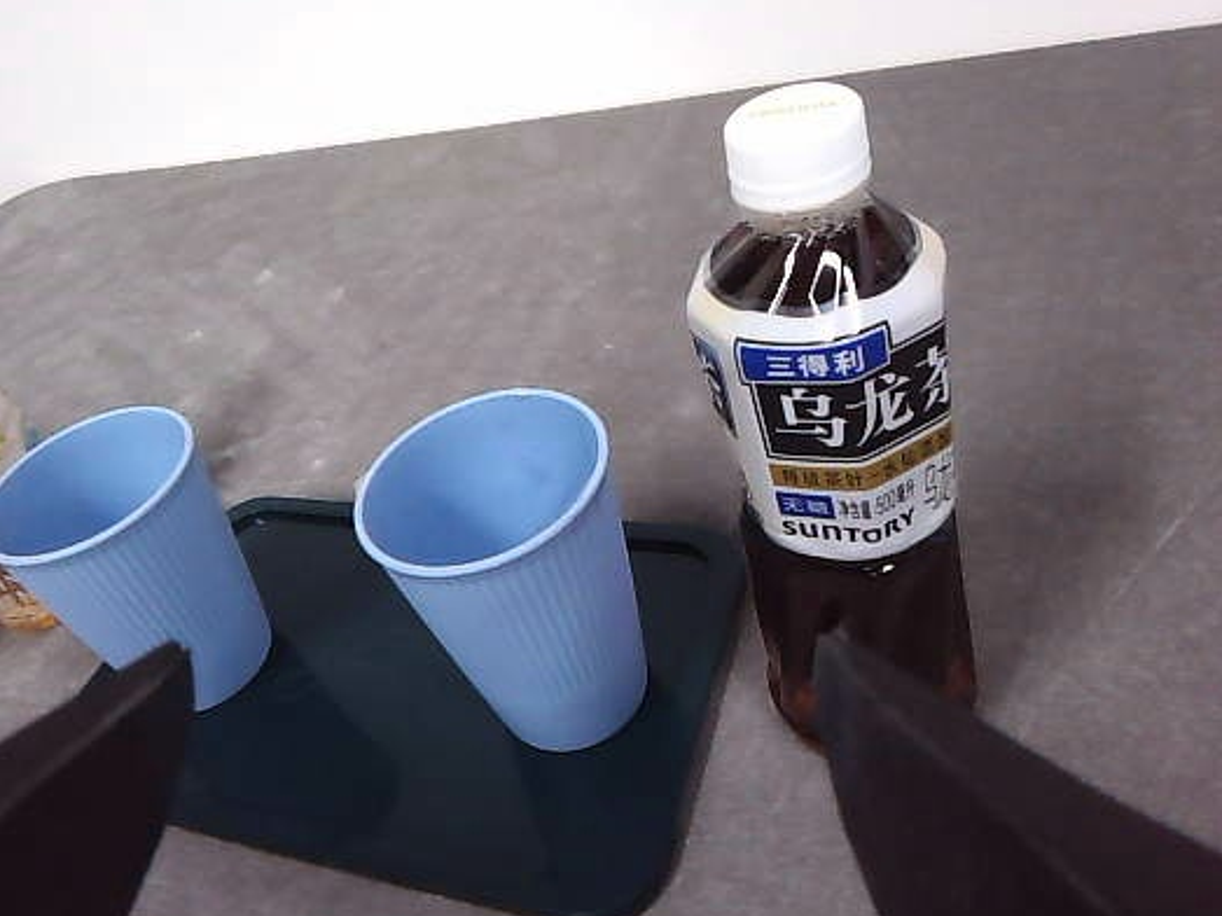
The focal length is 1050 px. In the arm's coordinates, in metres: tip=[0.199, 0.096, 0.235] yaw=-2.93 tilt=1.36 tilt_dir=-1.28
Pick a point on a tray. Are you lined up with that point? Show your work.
Tray: pixel (356, 760)
Going straight down, the gripper lands: below the image
Error right in the image ≈ -0.127 m
Error up in the image ≈ 0.169 m
Image right, in the arm's axes = (cos(yaw), sin(yaw)) = (cos(-2.93), sin(-2.93)) = (-0.978, -0.210)
Image up, in the arm's axes = (-sin(yaw), cos(yaw)) = (0.210, -0.978)
Move = error right · image right + error up · image up = -0.127 · (-0.978, -0.210) + 0.169 · (0.210, -0.978) = (0.160, -0.139) m
Goal = tip + move = (0.199, 0.096) + (0.160, -0.139) = (0.359, -0.043) m
Length of the move = √(0.160² + (-0.139)²) = 0.212 m
Lined up (within 0.02 m)? 0.212 ≥ 0.02, so no
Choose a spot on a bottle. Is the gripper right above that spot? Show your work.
Bottle: pixel (818, 300)
Going straight down, the gripper lands: below the image
Error right in the image ≈ 0.061 m
Error up in the image ≈ 0.122 m
Image right, in the arm's axes = (cos(yaw), sin(yaw)) = (cos(-2.93), sin(-2.93)) = (-0.978, -0.210)
Image up, in the arm's axes = (-sin(yaw), cos(yaw)) = (0.210, -0.978)
Move = error right · image right + error up · image up = 0.061 · (-0.978, -0.210) + 0.122 · (0.210, -0.978) = (-0.034, -0.132) m
Goal = tip + move = (0.199, 0.096) + (-0.034, -0.132) = (0.165, -0.036) m
Length of the move = √((-0.034)² + (-0.132)²) = 0.136 m
Lined up (within 0.02 m)? 0.136 ≥ 0.02, so no
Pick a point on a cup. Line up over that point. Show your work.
Cup: pixel (80, 510)
Going straight down, the gripper lands: below the image
Error right in the image ≈ -0.218 m
Error up in the image ≈ 0.247 m
Image right, in the arm's axes = (cos(yaw), sin(yaw)) = (cos(-2.93), sin(-2.93)) = (-0.978, -0.210)
Image up, in the arm's axes = (-sin(yaw), cos(yaw)) = (0.210, -0.978)
Move = error right · image right + error up · image up = -0.218 · (-0.978, -0.210) + 0.247 · (0.210, -0.978) = (0.265, -0.196) m
Goal = tip + move = (0.199, 0.096) + (0.265, -0.196) = (0.464, -0.100) m
Length of the move = √(0.265² + (-0.196)²) = 0.330 m
Already lined up (within 0.02 m)? 0.330 ≥ 0.02, so no
